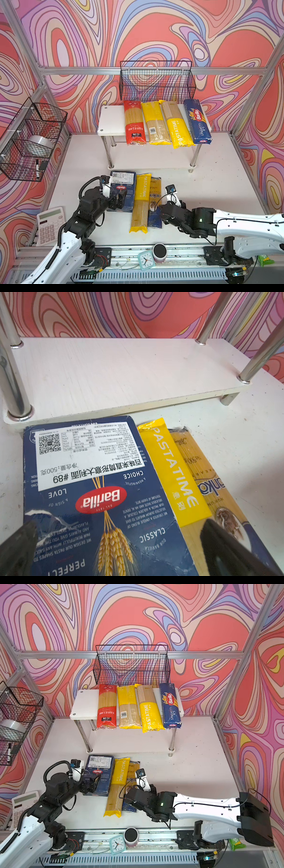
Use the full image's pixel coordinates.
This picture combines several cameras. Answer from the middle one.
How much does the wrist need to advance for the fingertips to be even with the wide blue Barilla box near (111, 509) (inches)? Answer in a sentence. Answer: The approach depth from the fingertips to the wide blue Barilla box near (111, 509) is about 1.9in.
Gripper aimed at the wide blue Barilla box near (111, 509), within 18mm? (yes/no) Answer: no
